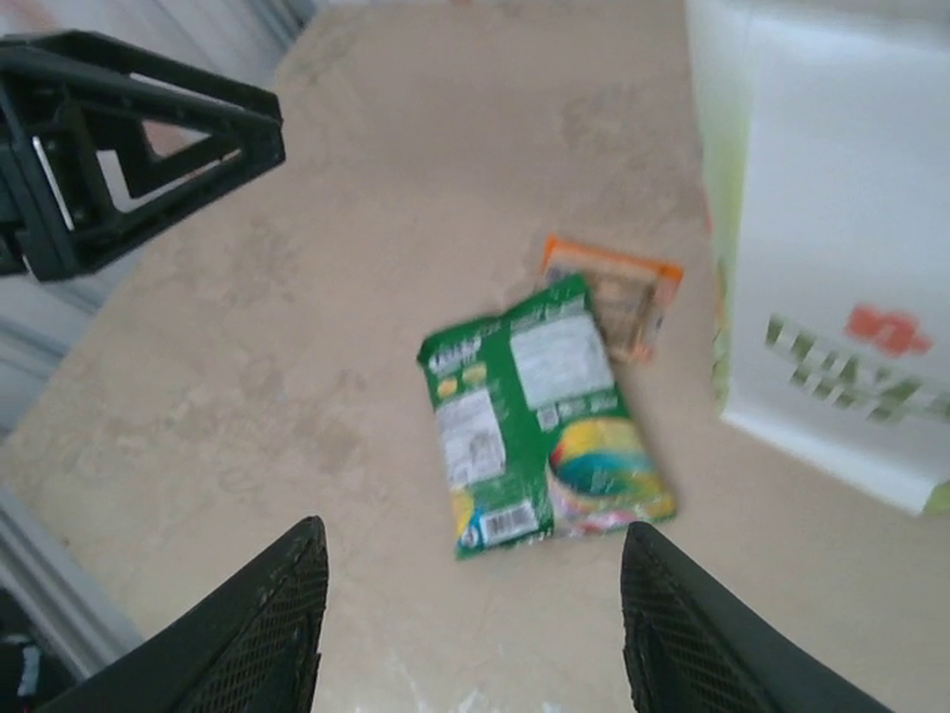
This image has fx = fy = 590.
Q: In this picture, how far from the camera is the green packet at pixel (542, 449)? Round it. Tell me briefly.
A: The green packet at pixel (542, 449) sits 36 centimeters from the camera.
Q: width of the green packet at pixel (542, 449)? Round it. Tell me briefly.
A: Side to side, the width of the green packet at pixel (542, 449) is about 12 centimeters.
